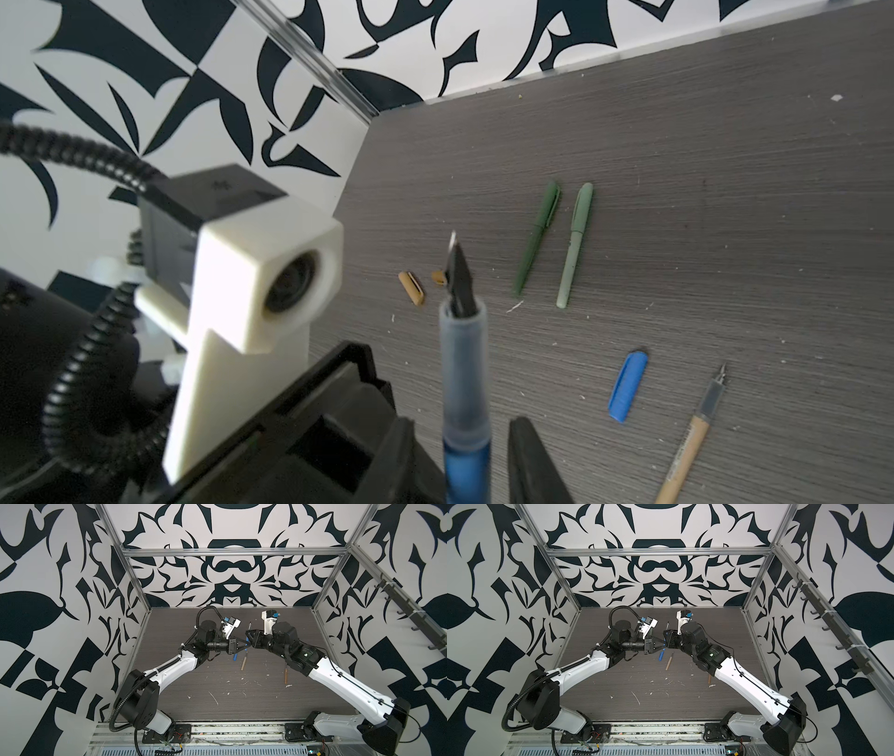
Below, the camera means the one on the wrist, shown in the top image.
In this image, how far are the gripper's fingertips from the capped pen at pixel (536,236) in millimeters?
377
